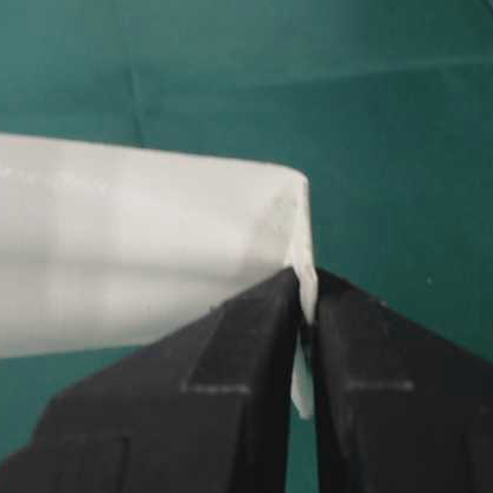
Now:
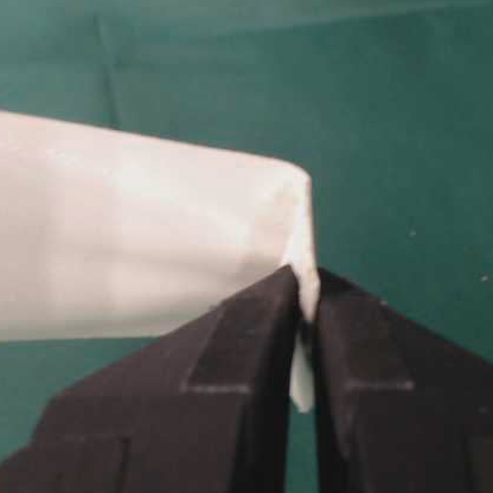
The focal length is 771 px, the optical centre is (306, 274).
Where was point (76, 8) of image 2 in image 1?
[110, 59]
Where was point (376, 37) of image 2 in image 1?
[394, 90]
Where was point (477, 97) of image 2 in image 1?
[490, 150]
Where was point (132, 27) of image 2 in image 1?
[162, 78]
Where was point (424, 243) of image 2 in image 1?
[438, 288]
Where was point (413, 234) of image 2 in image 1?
[427, 279]
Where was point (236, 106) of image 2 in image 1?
[259, 153]
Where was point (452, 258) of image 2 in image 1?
[465, 304]
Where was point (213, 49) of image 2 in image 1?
[239, 99]
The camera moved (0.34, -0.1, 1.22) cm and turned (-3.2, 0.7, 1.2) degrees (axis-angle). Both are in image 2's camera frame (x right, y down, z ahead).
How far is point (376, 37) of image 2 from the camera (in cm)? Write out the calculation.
In image 1: (394, 90)
Lens distortion: small
With the camera's turn undone = (394, 90) rotated by (3.2, -0.7, -1.2) degrees = (381, 42)
Parallax in x = 381 - 376 = 5 px, too small to triangulate
Depth by eye: about 37.7 cm
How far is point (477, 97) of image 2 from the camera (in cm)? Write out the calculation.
In image 1: (490, 150)
Lens distortion: small
With the camera's turn undone = (490, 150) rotated by (3.2, -0.7, -1.2) degrees = (479, 102)
Parallax in y = 102 - 97 = 5 px, too small to triangulate
Depth by eye: about 36.0 cm
